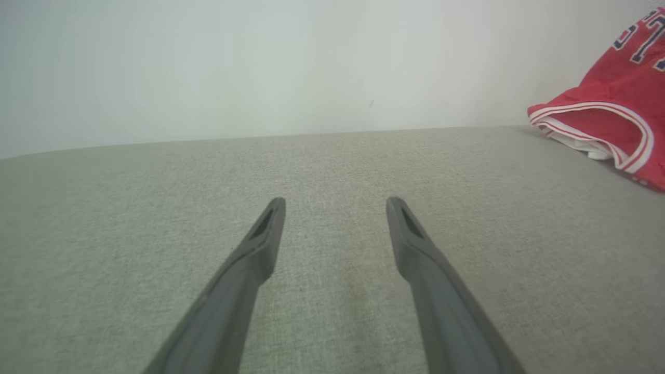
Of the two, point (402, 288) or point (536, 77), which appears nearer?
point (402, 288)

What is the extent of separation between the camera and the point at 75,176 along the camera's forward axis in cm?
24.6

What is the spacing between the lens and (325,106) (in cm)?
51.9

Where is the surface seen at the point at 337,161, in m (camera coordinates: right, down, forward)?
(0.006, -0.041, 0.281)

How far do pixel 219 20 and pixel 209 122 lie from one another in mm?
174

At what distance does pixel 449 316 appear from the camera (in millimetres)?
62

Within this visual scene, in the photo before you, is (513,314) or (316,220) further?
(316,220)

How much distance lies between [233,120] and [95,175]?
0.28 metres

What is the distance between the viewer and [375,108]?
546 mm

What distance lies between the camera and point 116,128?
0.44 metres

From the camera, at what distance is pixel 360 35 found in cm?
46.0

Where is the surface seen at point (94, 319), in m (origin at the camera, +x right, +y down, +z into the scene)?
(-0.130, 0.066, 0.129)

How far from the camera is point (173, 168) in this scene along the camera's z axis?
0.26m

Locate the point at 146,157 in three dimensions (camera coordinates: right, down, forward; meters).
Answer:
(-0.213, -0.046, 0.280)

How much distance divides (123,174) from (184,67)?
268 mm

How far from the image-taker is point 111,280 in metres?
0.15

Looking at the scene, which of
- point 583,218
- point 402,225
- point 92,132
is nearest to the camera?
point 402,225

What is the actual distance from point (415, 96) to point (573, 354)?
0.53 meters

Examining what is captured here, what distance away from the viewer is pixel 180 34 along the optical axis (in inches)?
15.52

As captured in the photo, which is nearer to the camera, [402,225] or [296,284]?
[402,225]

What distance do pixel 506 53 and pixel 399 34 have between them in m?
0.27

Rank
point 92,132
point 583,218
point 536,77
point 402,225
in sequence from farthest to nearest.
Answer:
point 536,77 → point 92,132 → point 583,218 → point 402,225

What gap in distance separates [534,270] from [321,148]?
0.24 m
